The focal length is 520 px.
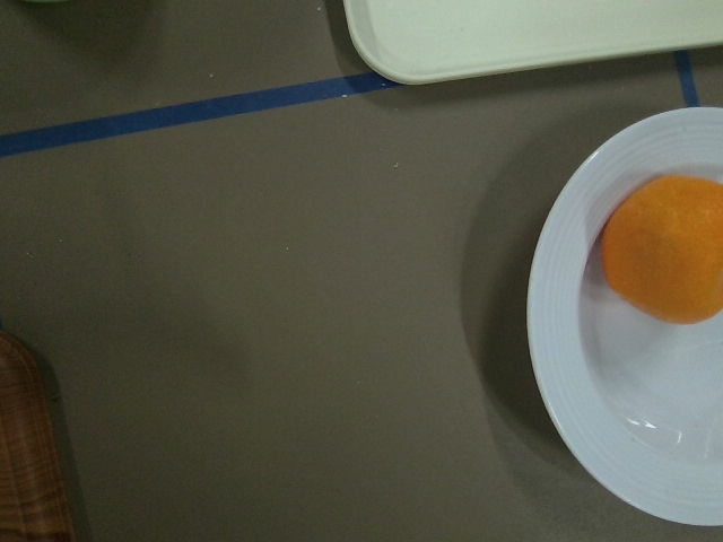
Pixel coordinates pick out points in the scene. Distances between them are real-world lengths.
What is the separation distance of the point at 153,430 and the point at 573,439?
0.210m

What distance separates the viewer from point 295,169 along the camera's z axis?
10.82 inches

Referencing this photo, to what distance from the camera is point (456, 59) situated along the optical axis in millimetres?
289

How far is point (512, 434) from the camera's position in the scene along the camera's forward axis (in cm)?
29.4

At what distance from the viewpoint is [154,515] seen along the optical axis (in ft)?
0.848

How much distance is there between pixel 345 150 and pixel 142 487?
19.9cm

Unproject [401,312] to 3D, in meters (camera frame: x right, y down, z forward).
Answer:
(0.022, 0.021, 0.283)

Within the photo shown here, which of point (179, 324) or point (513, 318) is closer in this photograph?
point (179, 324)

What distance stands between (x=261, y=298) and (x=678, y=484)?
0.791 feet

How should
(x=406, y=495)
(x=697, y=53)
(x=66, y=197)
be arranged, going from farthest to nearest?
(x=697, y=53) → (x=406, y=495) → (x=66, y=197)

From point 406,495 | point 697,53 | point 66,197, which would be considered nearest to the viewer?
point 66,197

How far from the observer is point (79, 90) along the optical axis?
0.257 metres

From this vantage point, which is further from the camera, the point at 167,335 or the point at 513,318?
the point at 513,318

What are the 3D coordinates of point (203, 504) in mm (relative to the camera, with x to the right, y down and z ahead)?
(-79, 116, 263)

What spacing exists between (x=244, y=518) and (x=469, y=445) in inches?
4.90

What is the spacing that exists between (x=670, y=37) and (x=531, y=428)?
247mm

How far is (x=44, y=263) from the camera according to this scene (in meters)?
0.252

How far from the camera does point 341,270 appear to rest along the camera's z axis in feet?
0.913

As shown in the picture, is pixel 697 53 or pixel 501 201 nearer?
pixel 501 201

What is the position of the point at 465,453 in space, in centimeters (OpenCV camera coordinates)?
(5.7, 9.9, 28.8)

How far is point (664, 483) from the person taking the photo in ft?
0.902

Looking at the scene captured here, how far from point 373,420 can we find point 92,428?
0.140 meters

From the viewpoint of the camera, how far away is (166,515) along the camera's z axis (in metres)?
0.260
